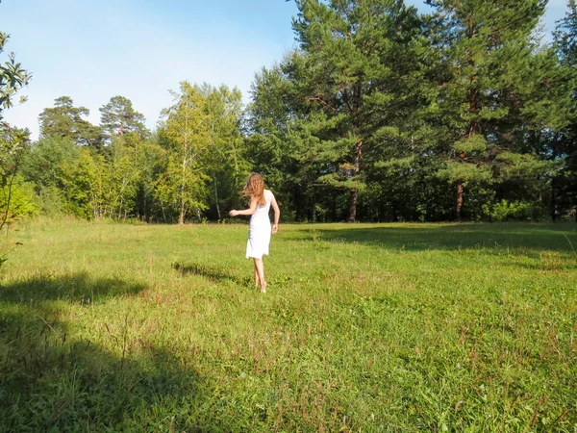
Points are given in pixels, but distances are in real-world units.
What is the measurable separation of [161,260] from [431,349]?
23.2ft

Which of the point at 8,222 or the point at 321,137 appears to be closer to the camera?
the point at 8,222

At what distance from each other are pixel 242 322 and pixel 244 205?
33.5m

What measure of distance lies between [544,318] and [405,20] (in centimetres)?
2824

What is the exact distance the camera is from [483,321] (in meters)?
3.89

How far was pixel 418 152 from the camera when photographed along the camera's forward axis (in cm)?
2767

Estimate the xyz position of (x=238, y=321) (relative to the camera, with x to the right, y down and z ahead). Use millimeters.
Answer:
(-599, 1249, 3982)

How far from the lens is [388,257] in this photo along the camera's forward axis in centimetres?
854

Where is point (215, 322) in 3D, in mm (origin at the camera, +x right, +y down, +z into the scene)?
(-852, 1248, 3941)

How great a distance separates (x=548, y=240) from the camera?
10961 mm

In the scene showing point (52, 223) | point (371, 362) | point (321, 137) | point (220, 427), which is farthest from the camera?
point (321, 137)

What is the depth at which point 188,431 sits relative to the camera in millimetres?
2123

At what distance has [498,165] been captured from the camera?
77.9 feet

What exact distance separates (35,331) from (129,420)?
6.82 feet

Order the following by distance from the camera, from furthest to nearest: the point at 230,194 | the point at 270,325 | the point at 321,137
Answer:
the point at 230,194 > the point at 321,137 > the point at 270,325

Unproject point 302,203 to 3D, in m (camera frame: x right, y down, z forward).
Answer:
(1.68, -1.57, 40.47)

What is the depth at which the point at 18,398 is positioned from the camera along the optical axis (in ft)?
7.43

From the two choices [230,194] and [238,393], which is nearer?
[238,393]

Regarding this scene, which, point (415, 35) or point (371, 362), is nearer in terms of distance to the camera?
point (371, 362)

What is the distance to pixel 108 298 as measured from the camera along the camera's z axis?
16.0ft

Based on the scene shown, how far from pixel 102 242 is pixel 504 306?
1297 centimetres

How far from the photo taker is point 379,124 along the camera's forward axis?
2914cm

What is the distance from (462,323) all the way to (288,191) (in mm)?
34258
